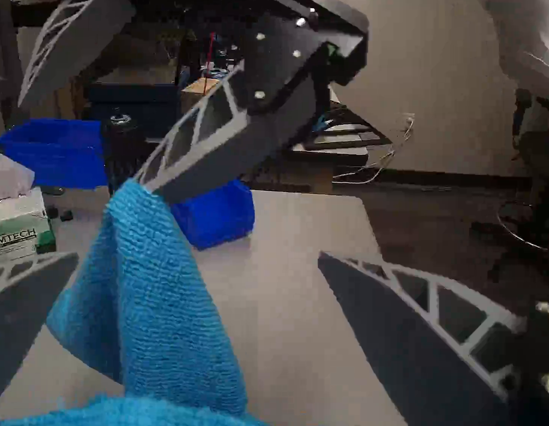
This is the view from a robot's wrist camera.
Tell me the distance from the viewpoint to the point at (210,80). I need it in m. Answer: Somewhere near 0.96 metres.
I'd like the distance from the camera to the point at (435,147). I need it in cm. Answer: Depth: 257 centimetres.
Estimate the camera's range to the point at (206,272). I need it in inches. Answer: I'd estimate 21 inches.
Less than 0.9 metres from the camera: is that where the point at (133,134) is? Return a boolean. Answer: True
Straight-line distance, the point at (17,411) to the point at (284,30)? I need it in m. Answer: 0.42 metres
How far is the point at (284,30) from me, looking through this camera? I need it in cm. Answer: Roughly 11 centimetres.
